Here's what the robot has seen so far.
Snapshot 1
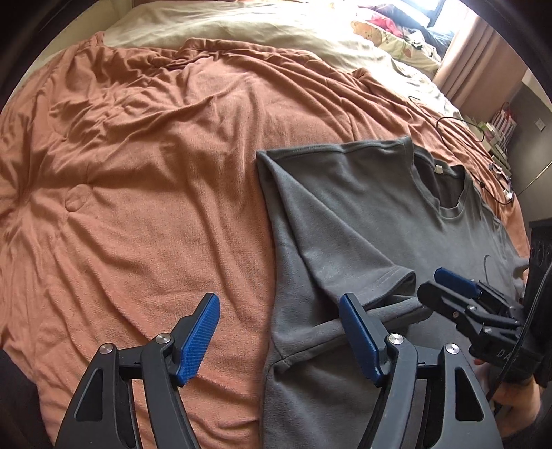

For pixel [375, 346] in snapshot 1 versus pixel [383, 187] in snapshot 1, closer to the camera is pixel [375, 346] in snapshot 1.
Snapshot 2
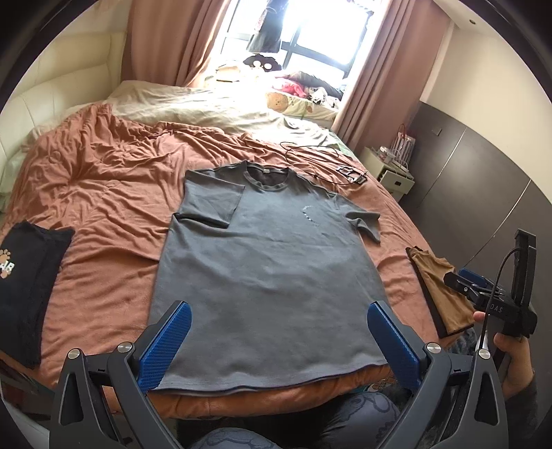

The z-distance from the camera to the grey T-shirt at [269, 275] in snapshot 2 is 47.0 cm.
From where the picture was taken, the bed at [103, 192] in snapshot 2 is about 50.3 cm away.
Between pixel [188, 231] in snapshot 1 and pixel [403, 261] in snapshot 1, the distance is 23.8 cm.
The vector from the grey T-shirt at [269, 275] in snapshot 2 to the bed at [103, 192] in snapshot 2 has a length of 59.2 cm.
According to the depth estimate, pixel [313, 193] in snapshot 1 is 23.0 cm from the camera.
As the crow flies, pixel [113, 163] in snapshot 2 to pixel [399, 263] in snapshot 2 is 110.9 cm.
